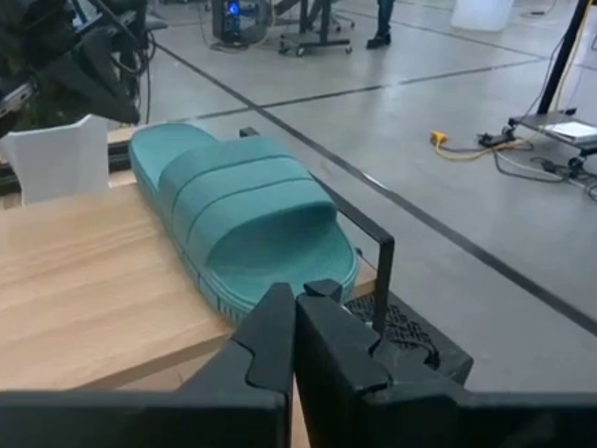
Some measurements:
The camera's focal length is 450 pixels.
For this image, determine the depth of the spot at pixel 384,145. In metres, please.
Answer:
3.027 metres
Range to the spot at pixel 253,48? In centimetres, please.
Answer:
501.4 centimetres
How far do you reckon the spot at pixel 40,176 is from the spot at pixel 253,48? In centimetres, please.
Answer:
489.7 centimetres
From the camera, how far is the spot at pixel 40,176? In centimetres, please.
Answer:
51.6 centimetres
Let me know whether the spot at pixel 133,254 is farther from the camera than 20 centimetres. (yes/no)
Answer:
yes
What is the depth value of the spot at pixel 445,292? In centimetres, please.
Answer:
186.0 centimetres
